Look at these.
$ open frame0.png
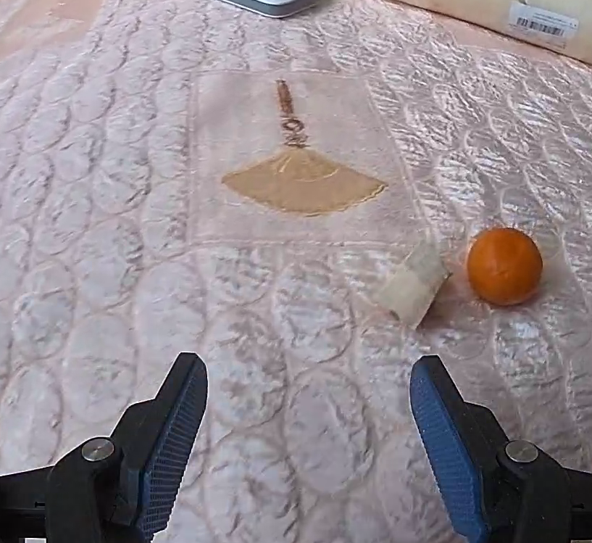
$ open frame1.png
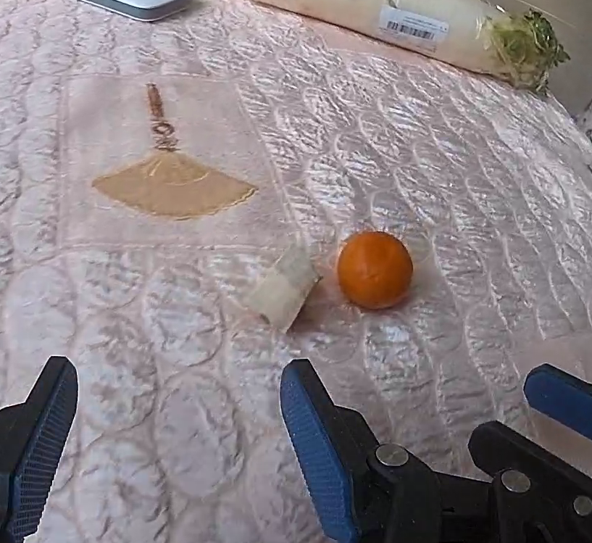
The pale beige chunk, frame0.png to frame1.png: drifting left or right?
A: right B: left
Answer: B
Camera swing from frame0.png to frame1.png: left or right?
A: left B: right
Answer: B
